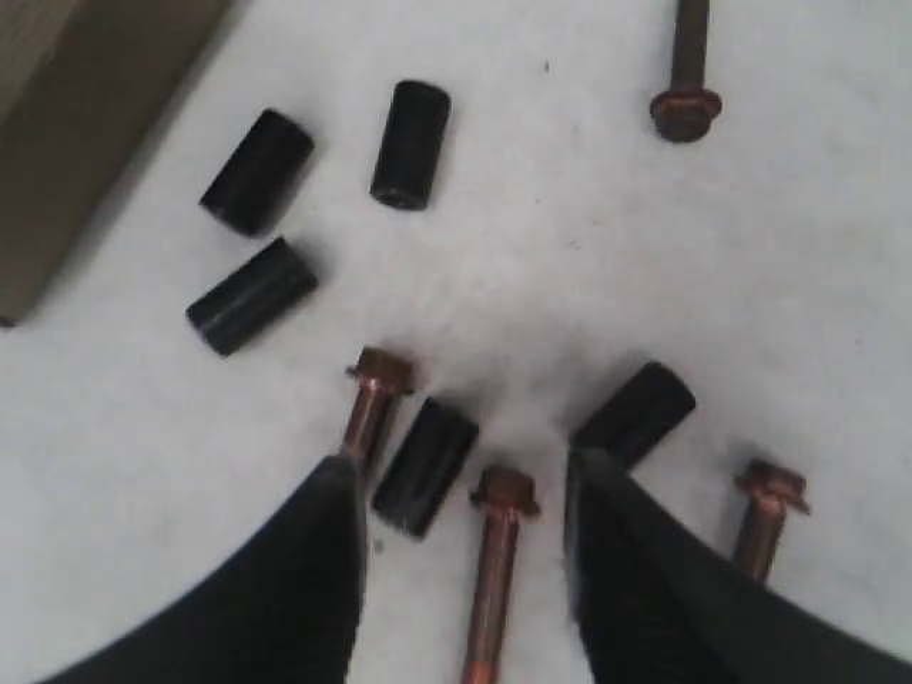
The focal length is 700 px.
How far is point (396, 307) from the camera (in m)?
0.21
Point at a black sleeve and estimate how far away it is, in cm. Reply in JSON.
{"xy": [425, 466], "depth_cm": 18.7}
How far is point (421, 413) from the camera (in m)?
0.20
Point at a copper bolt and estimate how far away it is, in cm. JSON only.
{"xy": [498, 569], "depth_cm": 19.0}
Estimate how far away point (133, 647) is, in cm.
6.7
